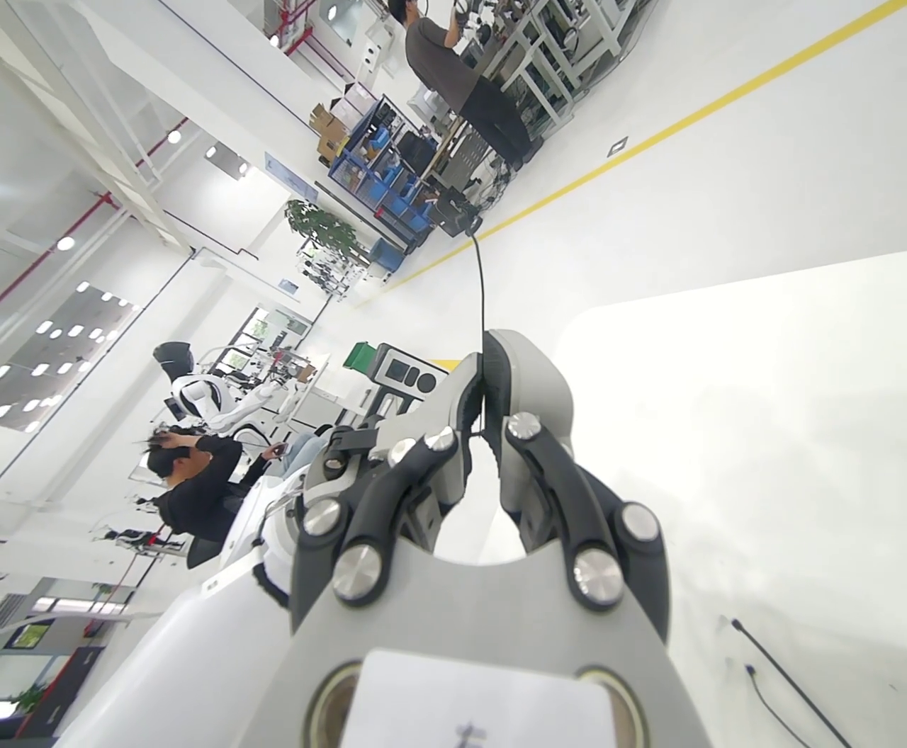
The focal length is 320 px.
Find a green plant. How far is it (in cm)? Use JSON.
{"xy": [316, 224], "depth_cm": 512.3}
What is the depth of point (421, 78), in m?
2.85
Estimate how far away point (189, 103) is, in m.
3.89
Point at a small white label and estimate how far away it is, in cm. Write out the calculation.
Position in the image: (411, 700)
Opposite edges: (353, 699), (609, 699)
Apparent size = 609 − 353 = 256 px
Physical size ≈ 3.6 cm
Depth = focal length × physical size ÷ apparent size = 320 × 3.6 ÷ 256 = 4.5 cm
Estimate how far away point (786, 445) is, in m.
0.24
